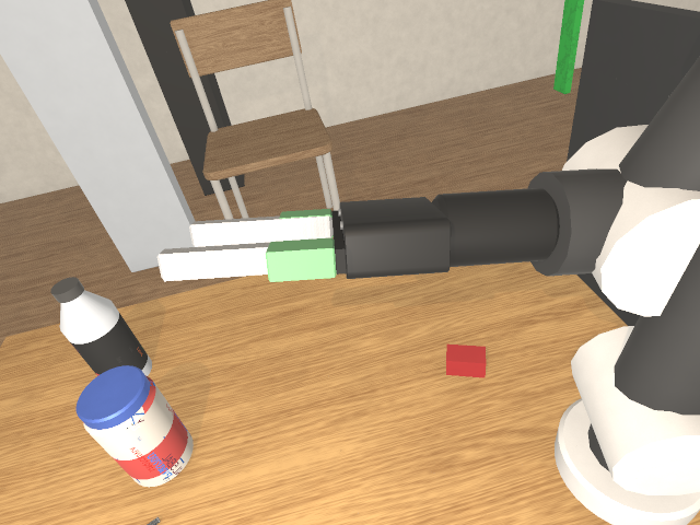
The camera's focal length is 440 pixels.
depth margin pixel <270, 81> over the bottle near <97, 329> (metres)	2.079
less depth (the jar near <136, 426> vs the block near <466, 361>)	jar
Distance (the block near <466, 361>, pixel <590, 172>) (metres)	0.279
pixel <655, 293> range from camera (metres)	0.273
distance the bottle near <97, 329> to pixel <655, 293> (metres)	0.544
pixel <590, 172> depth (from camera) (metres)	0.276
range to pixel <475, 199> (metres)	0.273
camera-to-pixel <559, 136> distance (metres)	2.240
